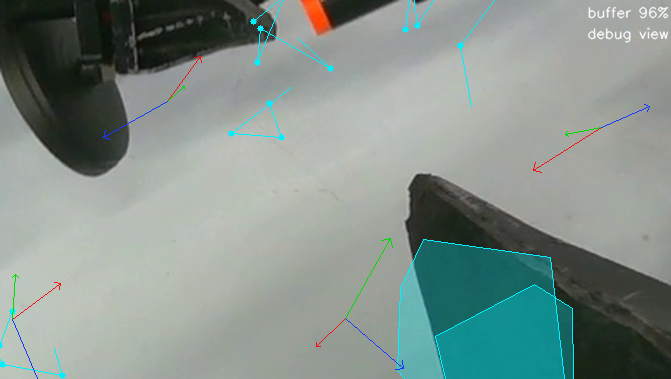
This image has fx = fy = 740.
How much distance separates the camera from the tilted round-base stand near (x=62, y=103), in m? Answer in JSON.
{"estimate_m": 0.352}

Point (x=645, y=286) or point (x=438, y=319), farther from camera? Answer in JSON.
{"estimate": "point (x=438, y=319)"}

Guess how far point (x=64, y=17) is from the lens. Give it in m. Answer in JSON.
{"estimate_m": 0.340}

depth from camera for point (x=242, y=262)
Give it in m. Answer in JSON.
{"estimate_m": 0.524}

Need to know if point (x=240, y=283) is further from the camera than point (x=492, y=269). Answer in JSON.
{"estimate": true}

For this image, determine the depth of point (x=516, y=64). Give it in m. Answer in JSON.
{"estimate_m": 0.629}

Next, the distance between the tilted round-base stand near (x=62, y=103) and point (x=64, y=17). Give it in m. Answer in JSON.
{"estimate_m": 0.043}

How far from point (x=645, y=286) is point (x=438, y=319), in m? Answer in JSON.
{"estimate_m": 0.045}

